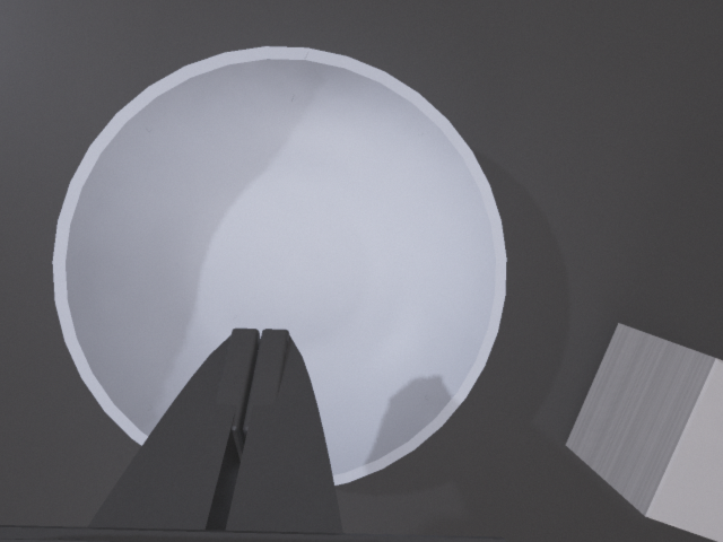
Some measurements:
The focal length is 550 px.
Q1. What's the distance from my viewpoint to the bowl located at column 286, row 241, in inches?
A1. 6.6 in or so.

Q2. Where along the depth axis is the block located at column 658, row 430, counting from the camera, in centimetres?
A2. The camera is 15.3 cm from the block located at column 658, row 430.

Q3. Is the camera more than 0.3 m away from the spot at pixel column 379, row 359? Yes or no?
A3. No.

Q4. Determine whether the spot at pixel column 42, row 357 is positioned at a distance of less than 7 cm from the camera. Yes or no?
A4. No.

